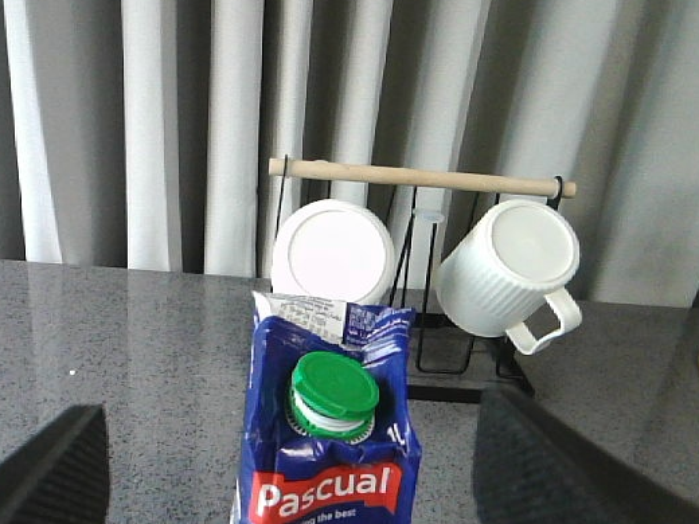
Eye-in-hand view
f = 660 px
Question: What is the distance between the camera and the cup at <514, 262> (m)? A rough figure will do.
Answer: Depth: 0.46 metres.

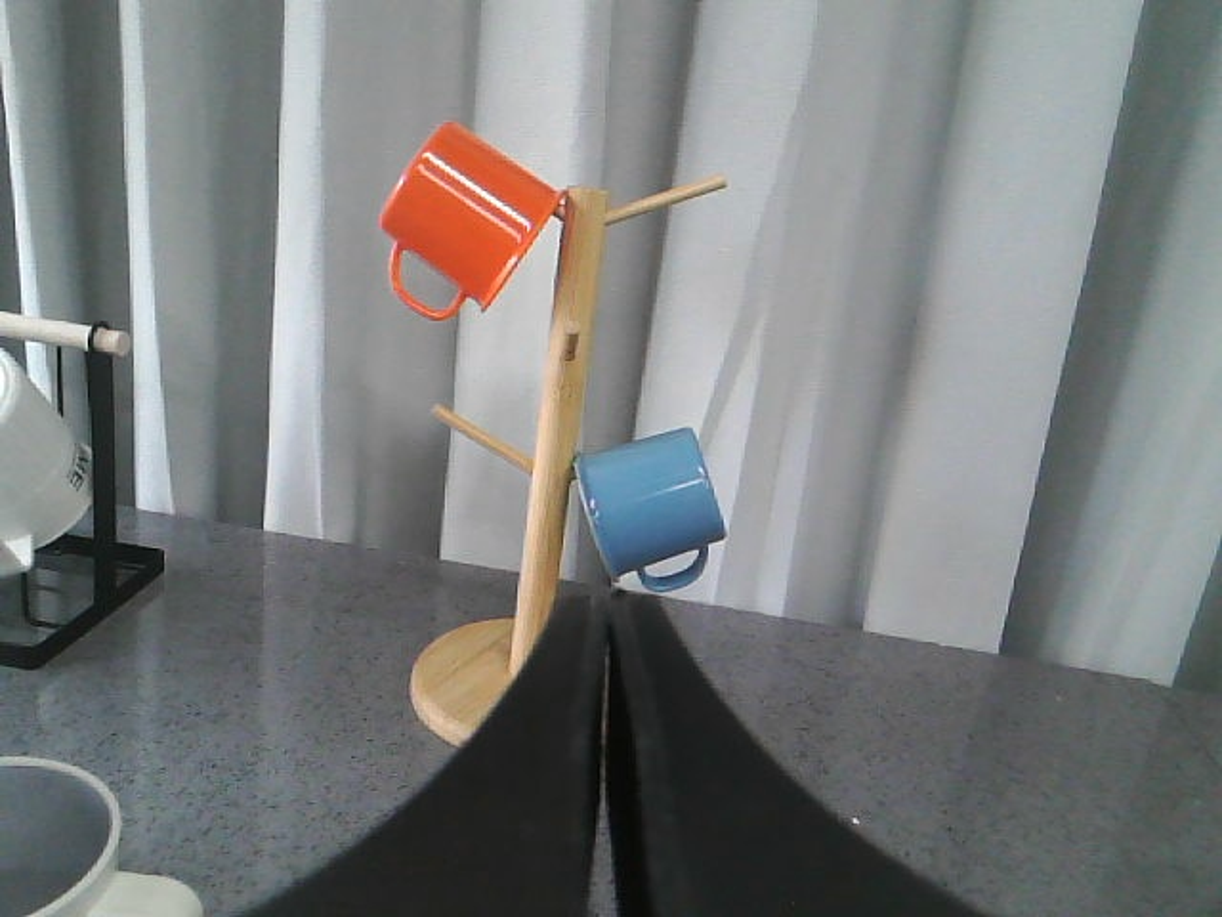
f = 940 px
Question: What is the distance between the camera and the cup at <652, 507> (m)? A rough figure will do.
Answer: Depth: 0.49 metres.

